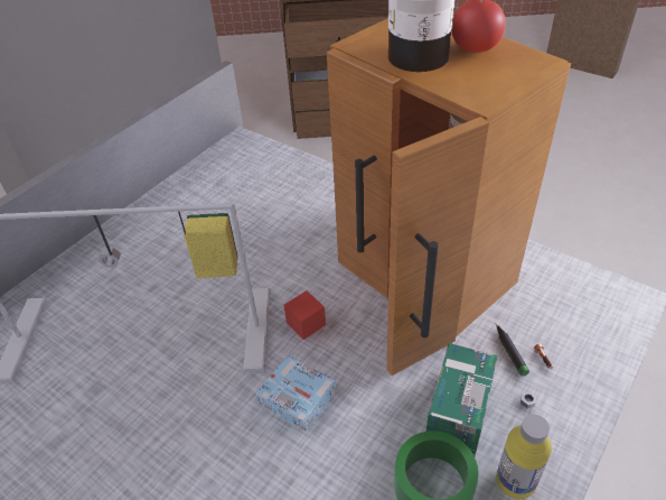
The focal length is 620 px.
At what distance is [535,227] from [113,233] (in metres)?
1.468

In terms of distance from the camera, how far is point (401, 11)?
0.707 metres

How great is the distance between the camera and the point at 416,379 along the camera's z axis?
0.894 meters

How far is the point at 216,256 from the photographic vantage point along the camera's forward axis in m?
0.855

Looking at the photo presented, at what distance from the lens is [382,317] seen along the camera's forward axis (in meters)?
0.979

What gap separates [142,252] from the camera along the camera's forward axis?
1.112 meters

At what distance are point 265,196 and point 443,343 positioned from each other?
48.2cm

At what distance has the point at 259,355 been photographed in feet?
3.026

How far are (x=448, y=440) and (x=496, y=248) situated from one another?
27.8cm

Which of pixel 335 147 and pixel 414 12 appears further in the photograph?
pixel 335 147

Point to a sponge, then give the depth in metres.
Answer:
(210, 244), 0.840 metres

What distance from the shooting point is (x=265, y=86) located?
287.7 cm

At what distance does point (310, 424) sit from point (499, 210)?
389 millimetres

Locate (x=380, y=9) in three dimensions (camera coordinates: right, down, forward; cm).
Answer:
(17.5, -89.3, 229.5)

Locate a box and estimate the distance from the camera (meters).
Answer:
[462,394], 0.792 meters

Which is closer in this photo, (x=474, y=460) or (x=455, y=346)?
(x=474, y=460)

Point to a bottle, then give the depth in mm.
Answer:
[524,457], 699 mm

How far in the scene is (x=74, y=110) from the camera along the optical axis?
1863 mm

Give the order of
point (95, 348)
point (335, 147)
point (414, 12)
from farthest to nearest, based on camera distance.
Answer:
1. point (95, 348)
2. point (335, 147)
3. point (414, 12)

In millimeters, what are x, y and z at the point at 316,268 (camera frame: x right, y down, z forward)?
(-29, 32, 1064)
